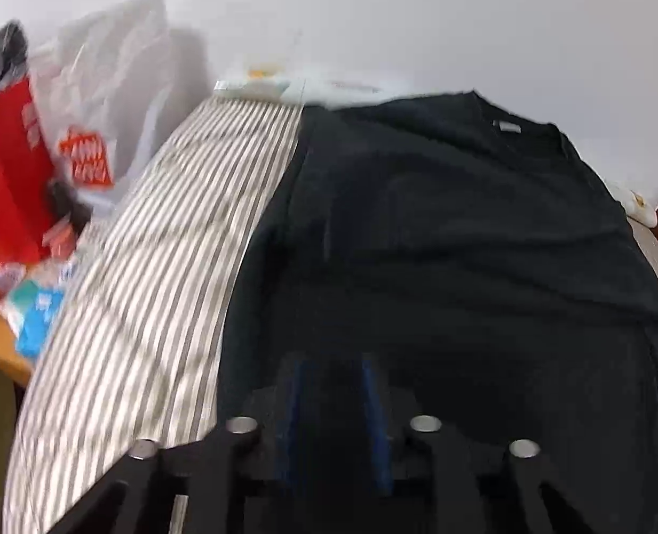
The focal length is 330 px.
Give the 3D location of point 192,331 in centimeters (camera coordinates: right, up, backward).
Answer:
(-7.9, -3.7, -17.7)

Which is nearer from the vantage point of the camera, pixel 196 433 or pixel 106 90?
pixel 196 433

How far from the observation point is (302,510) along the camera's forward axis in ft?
0.393

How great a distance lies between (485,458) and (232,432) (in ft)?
0.214

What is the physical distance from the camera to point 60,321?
0.521 feet

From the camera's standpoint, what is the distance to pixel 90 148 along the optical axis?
1.069 ft

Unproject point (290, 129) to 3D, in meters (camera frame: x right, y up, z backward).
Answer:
(-0.043, 0.156, -0.346)

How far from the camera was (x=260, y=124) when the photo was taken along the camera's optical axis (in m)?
0.344

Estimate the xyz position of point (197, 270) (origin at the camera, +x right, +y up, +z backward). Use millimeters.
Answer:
(-87, -2, -205)

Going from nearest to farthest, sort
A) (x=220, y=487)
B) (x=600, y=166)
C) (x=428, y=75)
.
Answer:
1. (x=220, y=487)
2. (x=428, y=75)
3. (x=600, y=166)

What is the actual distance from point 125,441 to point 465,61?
522 millimetres

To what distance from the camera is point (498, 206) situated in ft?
0.927

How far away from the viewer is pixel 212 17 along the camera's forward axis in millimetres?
324

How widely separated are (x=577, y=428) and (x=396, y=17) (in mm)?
466

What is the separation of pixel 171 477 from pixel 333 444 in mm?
96

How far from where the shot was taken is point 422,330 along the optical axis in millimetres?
191

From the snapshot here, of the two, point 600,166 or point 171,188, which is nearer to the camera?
point 171,188

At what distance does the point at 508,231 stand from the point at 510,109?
26.7 cm

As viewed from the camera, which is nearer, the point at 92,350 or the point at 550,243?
the point at 92,350

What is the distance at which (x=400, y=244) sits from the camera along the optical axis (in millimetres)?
218

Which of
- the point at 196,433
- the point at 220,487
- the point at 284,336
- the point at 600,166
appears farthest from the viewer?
the point at 600,166

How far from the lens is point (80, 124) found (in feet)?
0.972

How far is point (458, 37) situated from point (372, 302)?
1.251 ft
